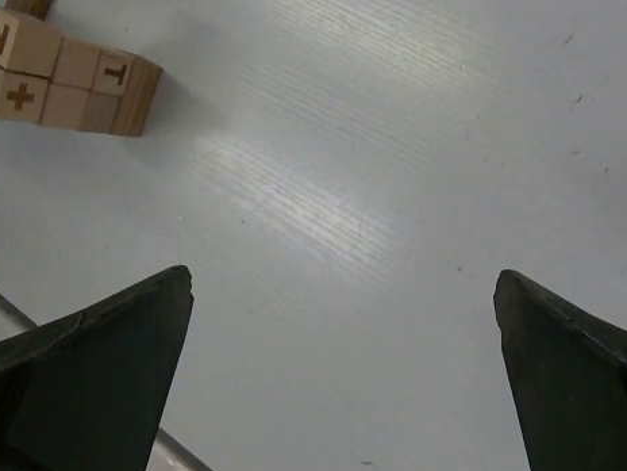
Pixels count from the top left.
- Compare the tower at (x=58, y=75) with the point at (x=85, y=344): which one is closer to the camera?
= point at (x=85, y=344)
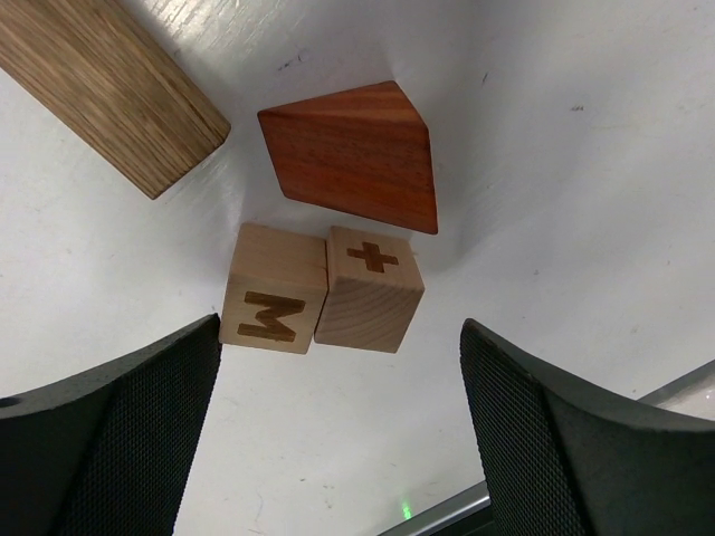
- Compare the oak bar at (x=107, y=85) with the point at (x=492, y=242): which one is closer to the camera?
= oak bar at (x=107, y=85)
